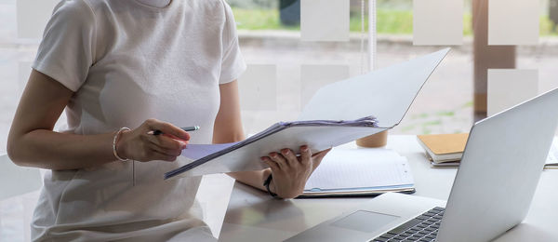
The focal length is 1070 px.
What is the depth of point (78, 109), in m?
2.168
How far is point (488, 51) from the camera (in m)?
3.285
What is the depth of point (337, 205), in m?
2.124
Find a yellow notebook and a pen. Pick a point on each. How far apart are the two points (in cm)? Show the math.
Yellow notebook: at (444, 146), depth ~ 247.9 cm
Pen: at (183, 128), depth ~ 189.2 cm
Gap across the image ~ 55.3 cm
Depth gap = 247.9 - 189.2 = 58.7 cm
Straight-line distance = sqrt(gap across the image**2 + depth gap**2) = sqrt(55.3**2 + 58.7**2) = 80.6 cm
